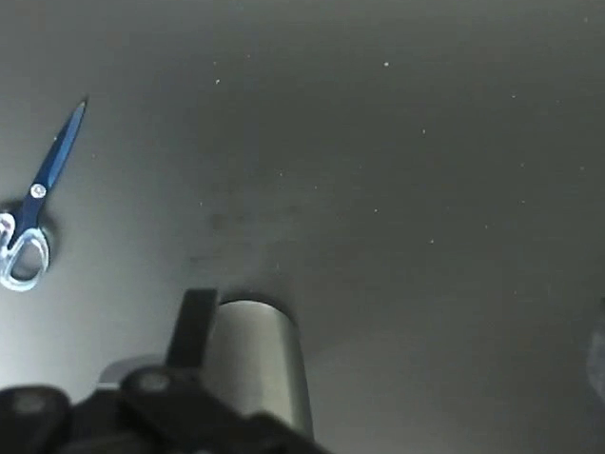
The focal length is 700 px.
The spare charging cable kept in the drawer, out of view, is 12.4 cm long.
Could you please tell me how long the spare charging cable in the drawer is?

The spare charging cable is 12.4 cm long.

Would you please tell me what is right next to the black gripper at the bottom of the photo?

A smooth grey, rounded object is right next to the black gripper.

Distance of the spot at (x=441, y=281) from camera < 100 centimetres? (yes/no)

yes

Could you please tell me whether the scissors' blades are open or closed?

The scissors' blades are closed.

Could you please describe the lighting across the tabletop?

The lighting is uneven, with a brighter patch at the lower left and a darker surface elsewhere.

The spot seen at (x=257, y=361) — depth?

52.8 centimetres

